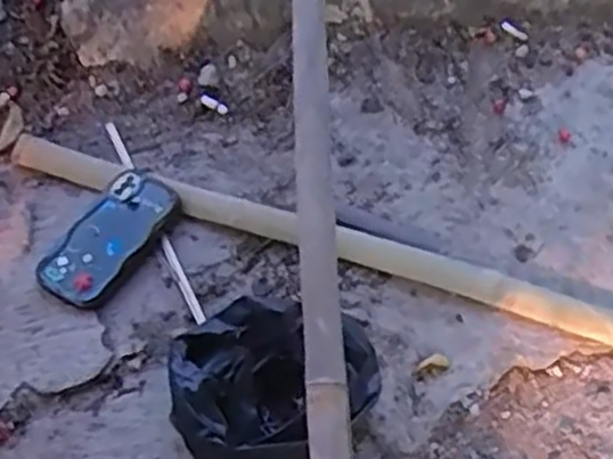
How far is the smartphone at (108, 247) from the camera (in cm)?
92.2
